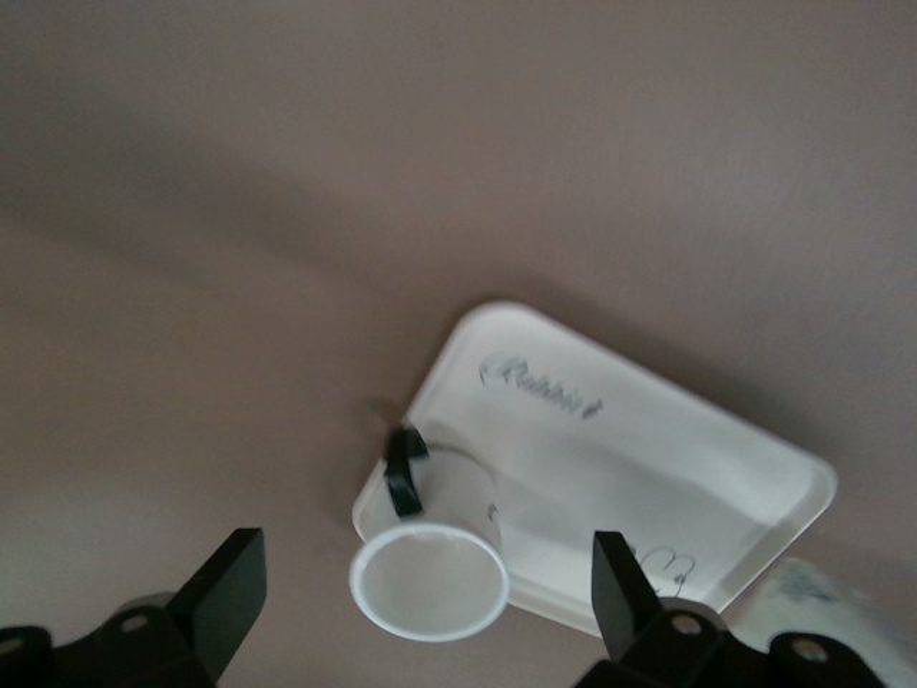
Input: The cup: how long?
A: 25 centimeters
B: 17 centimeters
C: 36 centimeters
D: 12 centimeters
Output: D: 12 centimeters
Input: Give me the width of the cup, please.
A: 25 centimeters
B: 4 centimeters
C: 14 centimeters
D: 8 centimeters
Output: D: 8 centimeters
